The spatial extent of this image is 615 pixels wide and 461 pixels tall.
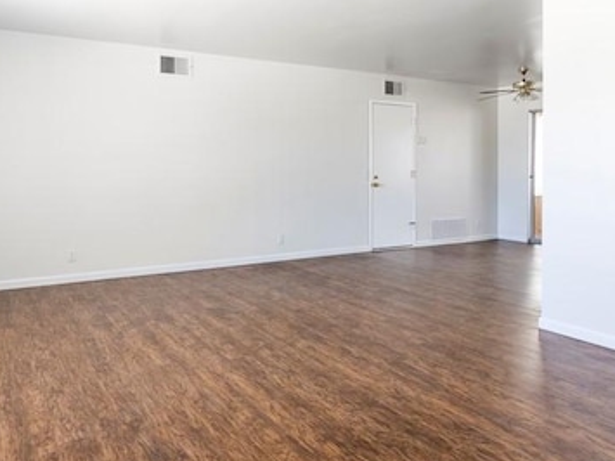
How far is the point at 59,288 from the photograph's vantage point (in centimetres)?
464

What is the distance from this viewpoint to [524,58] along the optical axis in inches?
230

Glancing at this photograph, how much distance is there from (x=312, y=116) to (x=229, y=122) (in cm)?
122

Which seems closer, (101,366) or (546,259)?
(101,366)

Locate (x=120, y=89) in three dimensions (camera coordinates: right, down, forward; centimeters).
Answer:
(-197, -148, 493)

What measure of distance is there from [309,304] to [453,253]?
3345mm

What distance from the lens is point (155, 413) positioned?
2428 mm

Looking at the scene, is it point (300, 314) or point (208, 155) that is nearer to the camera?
point (300, 314)

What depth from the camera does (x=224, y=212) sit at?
580 centimetres

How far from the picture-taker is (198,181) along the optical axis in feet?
18.2

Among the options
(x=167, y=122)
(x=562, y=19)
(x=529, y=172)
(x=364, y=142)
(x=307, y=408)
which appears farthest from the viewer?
(x=529, y=172)

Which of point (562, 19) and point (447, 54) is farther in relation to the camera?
point (447, 54)

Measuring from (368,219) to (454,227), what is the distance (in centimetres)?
176

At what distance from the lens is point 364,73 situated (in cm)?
681

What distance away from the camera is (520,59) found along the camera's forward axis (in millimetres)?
5939

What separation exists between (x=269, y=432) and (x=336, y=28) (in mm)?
3622

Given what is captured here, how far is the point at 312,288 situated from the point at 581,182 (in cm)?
246

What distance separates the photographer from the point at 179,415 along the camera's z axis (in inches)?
95.4

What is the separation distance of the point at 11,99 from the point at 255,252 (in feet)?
10.3

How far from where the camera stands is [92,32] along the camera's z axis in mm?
4400

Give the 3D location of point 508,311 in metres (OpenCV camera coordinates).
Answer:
(1.63, 0.64, 4.38)

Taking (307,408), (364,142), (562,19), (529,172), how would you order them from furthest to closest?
(529,172) → (364,142) → (562,19) → (307,408)

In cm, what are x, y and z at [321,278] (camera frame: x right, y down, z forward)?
(12, 49, 544)
